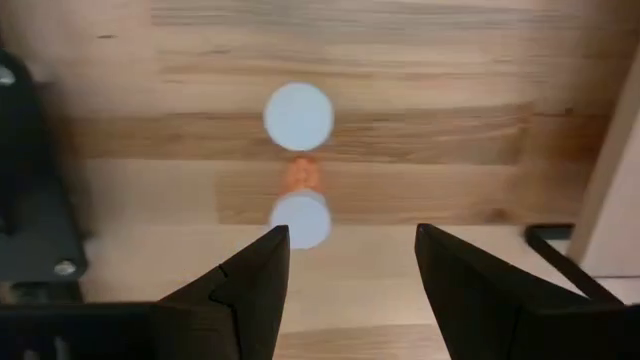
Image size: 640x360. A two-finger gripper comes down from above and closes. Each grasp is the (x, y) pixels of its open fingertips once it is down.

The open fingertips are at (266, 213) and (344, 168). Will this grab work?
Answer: Yes

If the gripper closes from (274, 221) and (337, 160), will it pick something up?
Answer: Yes

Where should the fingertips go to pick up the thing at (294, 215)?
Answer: [[255, 190], [346, 191]]

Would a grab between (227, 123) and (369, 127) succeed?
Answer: Yes

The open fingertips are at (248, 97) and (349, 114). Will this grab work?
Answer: Yes

